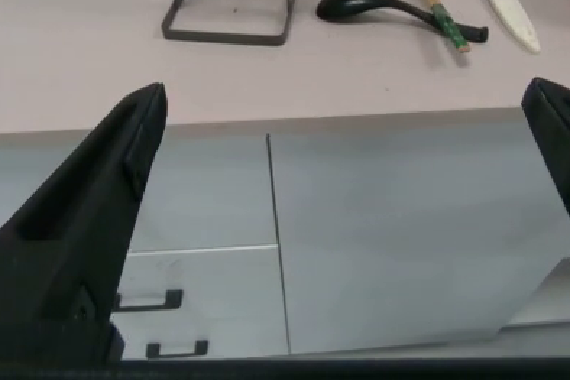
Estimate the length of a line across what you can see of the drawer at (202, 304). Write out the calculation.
Real size ≈ 21.9 cm
Edge pixels: (121, 309), (283, 300)
Size in the image = √((283 - 121)² + (309 - 300)²) = 162 px
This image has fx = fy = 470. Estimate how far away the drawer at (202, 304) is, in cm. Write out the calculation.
Depth = focal length · real size / size in the image = 470 · 21.9 / 162 = 63.5 cm
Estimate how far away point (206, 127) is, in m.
0.364
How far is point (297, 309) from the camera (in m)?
0.695
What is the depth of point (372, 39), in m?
0.436
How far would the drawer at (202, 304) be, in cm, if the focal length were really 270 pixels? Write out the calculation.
Depth = focal length · real size / size in the image = 270 · 21.9 / 162 = 36.5 cm
